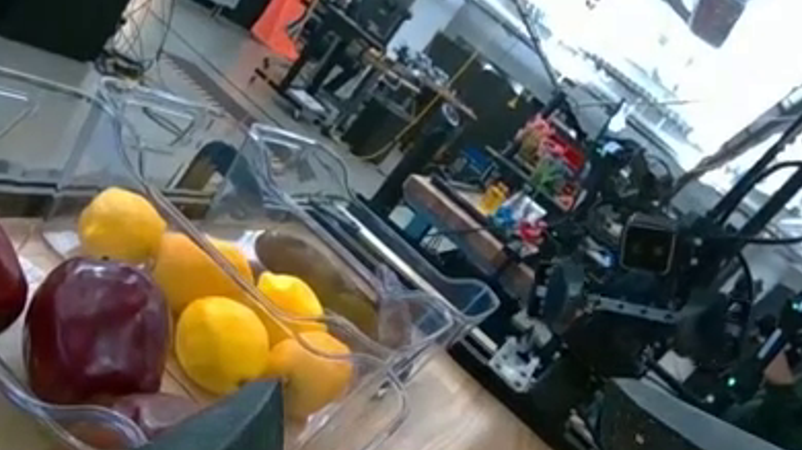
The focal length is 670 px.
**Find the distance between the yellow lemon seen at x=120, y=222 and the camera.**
41.8 cm

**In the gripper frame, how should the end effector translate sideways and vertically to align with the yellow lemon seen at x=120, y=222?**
18.1 cm left; 4.3 cm down

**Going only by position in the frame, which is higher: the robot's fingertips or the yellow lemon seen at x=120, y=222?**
the yellow lemon seen at x=120, y=222

